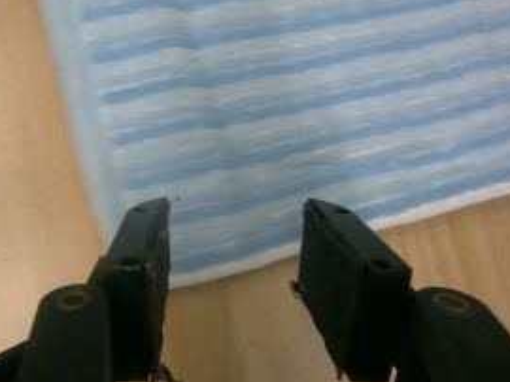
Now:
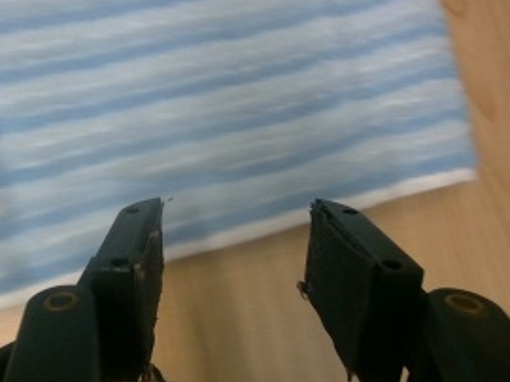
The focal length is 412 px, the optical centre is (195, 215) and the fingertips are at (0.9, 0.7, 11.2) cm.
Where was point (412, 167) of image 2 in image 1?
out of view
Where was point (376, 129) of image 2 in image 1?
out of view
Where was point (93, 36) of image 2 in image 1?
[297, 46]
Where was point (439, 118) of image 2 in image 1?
out of view
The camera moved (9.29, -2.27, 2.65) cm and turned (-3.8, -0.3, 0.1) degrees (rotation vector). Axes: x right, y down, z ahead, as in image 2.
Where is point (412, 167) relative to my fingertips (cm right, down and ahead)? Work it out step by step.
In image 1: out of view, so can't triangulate
Depth by eye: about 18.4 cm
Right of the camera = (x - centre x) * depth / focal length = (412 - 195) * 18.4 / 412 = 9.7 cm
Down from the camera = (y - centre y) * depth / focal length = (167 - 215) * 18.4 / 412 = -2.1 cm
From the fingertips = (right, down, depth) - fingertips = (9.7, -2.1, 18.4) - (0.9, 0.7, 11.2) = (8.8, -2.8, 7.2) cm
Would closing now pinch that exact spot? no
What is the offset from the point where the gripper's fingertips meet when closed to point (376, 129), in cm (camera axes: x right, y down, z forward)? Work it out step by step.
In image 1: out of view, so can't triangulate
Depth by eye: about 18.2 cm
Right of the camera = (x - centre x) * depth / focal length = (376 - 195) * 18.2 / 412 = 8.0 cm
Down from the camera = (y - centre y) * depth / focal length = (129 - 215) * 18.2 / 412 = -3.8 cm
From the fingertips = (right, down, depth) - fingertips = (8.0, -3.8, 18.2) - (0.9, 0.7, 11.2) = (7.1, -4.5, 7.0) cm
Would closing now pinch that exact spot? no
